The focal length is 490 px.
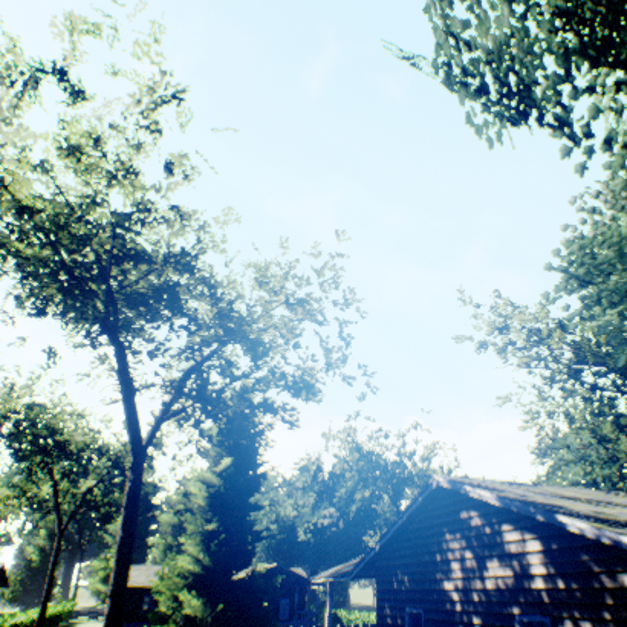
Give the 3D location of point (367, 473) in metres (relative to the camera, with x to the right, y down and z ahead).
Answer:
(6.33, 18.09, 53.86)

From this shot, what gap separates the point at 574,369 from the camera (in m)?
31.9

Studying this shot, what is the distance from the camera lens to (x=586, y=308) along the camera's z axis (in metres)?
12.9

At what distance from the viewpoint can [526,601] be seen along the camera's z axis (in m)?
9.24

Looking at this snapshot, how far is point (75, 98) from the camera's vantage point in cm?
1568

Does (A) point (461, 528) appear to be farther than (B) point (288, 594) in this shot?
No

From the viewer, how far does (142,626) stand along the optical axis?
5320 centimetres

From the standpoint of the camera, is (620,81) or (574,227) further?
(574,227)

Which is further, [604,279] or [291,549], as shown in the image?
[291,549]

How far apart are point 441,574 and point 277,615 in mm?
53310

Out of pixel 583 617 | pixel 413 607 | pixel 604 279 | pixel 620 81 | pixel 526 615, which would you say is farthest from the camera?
pixel 413 607

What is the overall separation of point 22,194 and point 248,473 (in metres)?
19.4

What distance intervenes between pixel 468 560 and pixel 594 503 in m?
3.29

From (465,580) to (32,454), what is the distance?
38.4m

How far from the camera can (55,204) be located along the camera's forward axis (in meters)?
17.2

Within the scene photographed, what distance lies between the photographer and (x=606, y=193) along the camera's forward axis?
16.0 m

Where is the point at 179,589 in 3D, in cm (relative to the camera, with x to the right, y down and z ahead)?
(-709, 1510, 2716)

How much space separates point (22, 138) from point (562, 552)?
2044 cm

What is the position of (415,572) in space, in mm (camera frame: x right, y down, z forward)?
(2984, 7536, 13565)

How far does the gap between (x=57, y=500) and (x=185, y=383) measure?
3361cm

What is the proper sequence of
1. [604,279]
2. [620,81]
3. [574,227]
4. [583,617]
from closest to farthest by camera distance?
1. [583,617]
2. [620,81]
3. [604,279]
4. [574,227]

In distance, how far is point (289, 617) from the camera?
187 feet

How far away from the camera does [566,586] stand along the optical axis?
838cm
